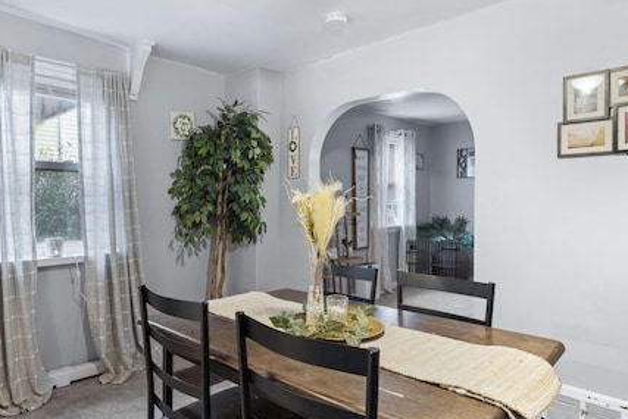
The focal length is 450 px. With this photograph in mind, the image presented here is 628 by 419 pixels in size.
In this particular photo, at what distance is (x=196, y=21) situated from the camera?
2797mm

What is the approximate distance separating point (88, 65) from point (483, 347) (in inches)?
119

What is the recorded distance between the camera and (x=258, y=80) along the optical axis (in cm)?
376

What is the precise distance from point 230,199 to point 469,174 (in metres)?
4.47

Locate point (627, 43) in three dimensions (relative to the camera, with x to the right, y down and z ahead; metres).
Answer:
(1.52, -0.81, 2.23)

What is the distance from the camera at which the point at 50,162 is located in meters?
2.96

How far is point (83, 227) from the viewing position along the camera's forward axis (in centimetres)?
301

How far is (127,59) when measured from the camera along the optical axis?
3.27m

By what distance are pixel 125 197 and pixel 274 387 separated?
2388mm

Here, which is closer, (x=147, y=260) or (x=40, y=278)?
(x=40, y=278)

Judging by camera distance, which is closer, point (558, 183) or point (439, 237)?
point (558, 183)

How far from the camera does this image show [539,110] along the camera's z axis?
8.24 ft

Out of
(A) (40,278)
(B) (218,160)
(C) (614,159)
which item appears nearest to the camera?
(C) (614,159)

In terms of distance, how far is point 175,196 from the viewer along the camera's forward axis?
11.7 ft

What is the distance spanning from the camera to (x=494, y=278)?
2710mm

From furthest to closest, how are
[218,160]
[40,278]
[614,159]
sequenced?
1. [218,160]
2. [40,278]
3. [614,159]

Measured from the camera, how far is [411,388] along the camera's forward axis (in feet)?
4.13

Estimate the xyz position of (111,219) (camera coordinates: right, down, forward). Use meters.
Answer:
(-1.44, 0.07, 3.09)

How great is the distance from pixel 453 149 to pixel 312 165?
4046 mm

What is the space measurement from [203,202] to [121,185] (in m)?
0.64

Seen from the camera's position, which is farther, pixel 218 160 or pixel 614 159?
pixel 218 160

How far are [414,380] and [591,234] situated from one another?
1.59 m

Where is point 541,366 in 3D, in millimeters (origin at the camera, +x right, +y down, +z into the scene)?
(693, 479, 1422)
